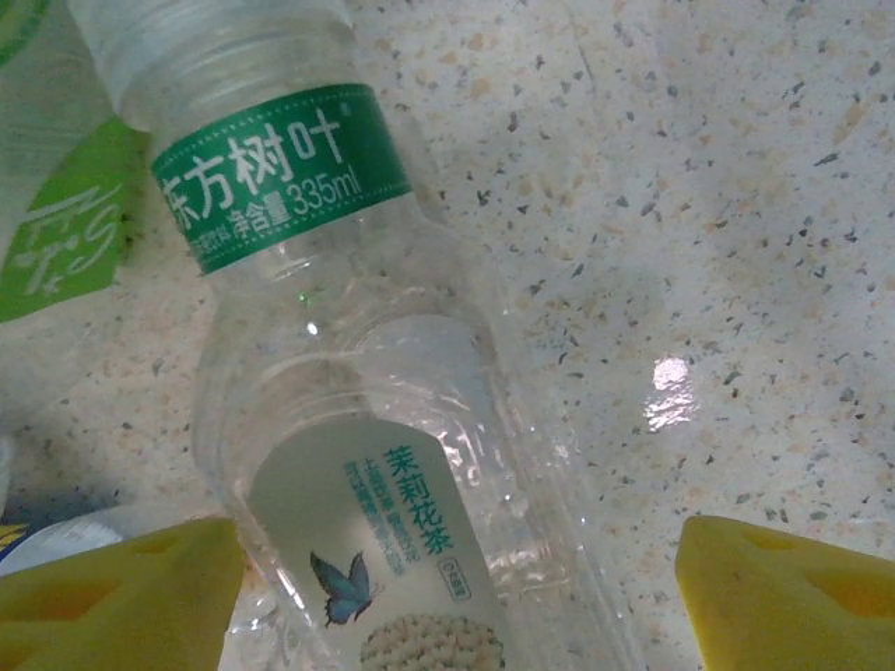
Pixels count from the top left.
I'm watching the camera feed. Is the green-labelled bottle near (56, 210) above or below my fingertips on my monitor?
In the picture, the green-labelled bottle near (56, 210) is above the fingertips.
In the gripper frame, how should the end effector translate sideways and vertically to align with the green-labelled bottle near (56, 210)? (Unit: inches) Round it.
Shift 3 in left and 2 in up.
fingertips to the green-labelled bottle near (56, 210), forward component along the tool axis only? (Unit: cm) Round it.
3 cm from the fingertips.
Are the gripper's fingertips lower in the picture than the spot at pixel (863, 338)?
Yes.
